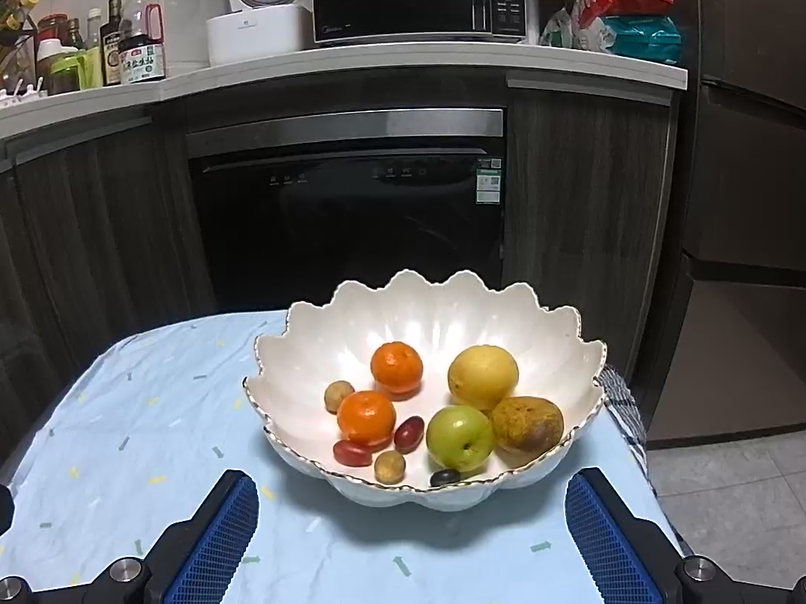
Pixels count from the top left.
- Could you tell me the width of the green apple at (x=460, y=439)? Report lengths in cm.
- about 4.8 cm
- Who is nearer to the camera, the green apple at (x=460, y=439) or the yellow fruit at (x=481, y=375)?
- the green apple
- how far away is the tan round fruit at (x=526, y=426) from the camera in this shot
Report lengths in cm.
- about 30.3 cm
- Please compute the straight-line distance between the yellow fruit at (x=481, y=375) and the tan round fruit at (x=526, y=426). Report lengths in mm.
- about 67 mm
